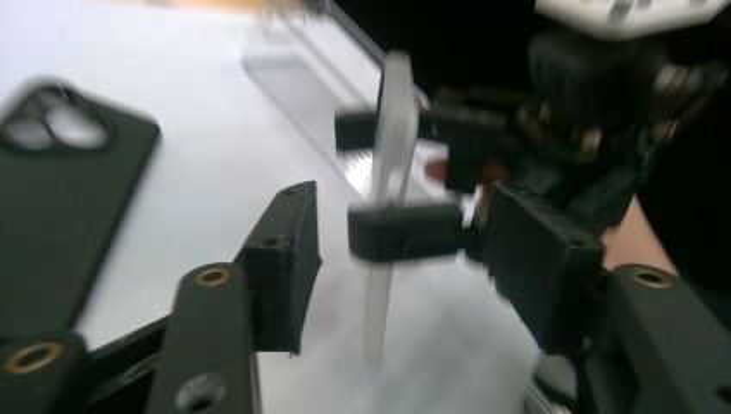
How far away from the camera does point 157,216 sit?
0.771 ft

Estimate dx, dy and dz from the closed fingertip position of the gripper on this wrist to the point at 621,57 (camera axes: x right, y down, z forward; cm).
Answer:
(8.0, -5.5, 1.9)

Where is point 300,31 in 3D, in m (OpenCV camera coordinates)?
(-0.085, -0.229, 0.487)

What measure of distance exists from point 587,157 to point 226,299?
0.486ft

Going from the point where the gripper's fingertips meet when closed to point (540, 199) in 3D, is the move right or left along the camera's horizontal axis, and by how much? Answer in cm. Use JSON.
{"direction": "right", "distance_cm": 3.5}

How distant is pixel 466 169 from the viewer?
0.698ft

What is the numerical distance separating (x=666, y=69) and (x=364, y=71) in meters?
0.416

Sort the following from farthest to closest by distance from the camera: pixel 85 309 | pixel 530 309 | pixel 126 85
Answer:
pixel 126 85 > pixel 85 309 > pixel 530 309

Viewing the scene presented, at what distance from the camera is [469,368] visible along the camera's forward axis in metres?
0.297

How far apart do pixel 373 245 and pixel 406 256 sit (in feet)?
0.042

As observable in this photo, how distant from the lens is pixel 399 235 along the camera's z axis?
127 mm

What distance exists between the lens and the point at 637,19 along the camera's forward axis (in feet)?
0.422

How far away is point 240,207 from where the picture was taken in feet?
0.895

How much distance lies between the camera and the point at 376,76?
20.42 inches

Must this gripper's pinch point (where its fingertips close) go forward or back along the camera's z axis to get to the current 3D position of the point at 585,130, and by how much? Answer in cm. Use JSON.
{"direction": "forward", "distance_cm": 3.4}

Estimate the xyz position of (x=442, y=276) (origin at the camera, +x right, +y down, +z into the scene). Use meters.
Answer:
(0.070, 0.064, 0.344)

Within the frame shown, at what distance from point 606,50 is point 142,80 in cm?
31.5

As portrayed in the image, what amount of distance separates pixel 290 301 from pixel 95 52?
32.1 cm

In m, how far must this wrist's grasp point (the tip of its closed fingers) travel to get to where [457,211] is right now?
0.028

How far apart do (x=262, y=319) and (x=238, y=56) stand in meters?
0.372

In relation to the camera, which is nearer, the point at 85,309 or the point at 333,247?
the point at 85,309

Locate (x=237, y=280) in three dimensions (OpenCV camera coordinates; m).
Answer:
(-0.023, 0.013, 0.068)

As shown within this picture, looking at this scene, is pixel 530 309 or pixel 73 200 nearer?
pixel 530 309

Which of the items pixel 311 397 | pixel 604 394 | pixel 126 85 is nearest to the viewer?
pixel 604 394

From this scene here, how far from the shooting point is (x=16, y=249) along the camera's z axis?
0.580ft

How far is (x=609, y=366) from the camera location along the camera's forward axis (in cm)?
7.1

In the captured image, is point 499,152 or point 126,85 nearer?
point 499,152
